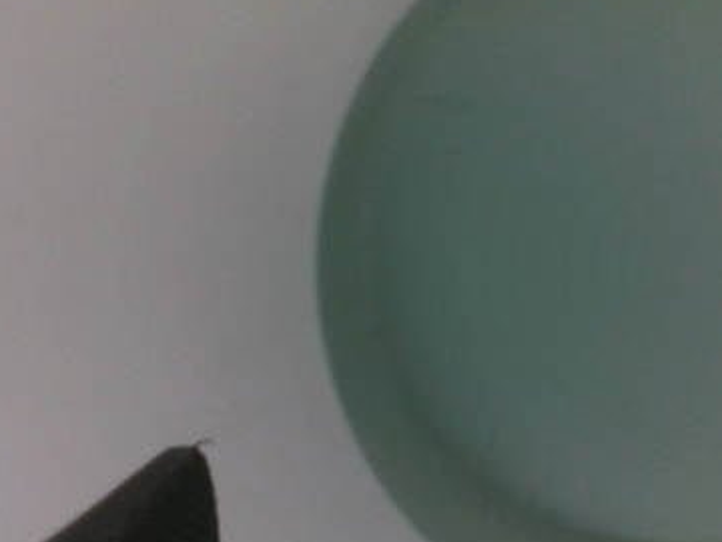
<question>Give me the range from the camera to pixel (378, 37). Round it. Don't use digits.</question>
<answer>twenty-three centimetres</answer>
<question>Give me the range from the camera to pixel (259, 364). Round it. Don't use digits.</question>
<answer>twenty-three centimetres</answer>
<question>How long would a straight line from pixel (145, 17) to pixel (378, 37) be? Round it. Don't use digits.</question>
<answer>six centimetres</answer>
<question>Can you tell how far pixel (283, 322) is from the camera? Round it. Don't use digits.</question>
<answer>twenty-three centimetres</answer>
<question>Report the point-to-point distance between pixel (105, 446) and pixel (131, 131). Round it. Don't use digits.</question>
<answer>eight centimetres</answer>
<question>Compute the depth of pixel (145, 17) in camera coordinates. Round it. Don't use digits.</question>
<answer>twenty-three centimetres</answer>
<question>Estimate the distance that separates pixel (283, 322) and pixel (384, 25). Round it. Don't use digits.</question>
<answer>eight centimetres</answer>
